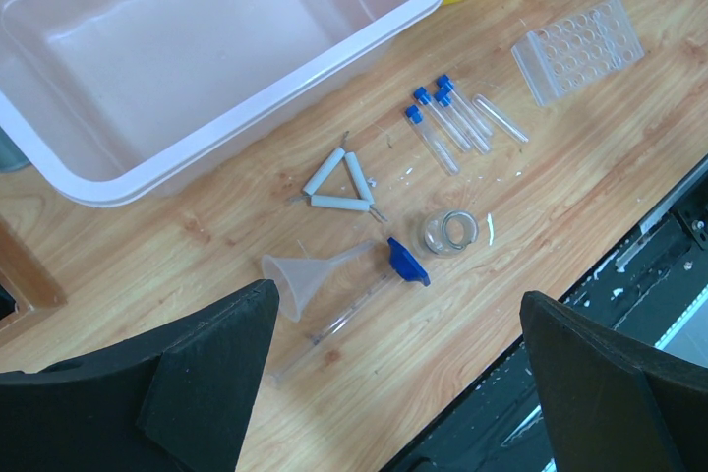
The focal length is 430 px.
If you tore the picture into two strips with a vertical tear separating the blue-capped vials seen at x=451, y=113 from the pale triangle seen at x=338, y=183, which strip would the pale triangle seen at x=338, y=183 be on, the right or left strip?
left

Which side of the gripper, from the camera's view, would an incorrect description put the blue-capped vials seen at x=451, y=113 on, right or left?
left

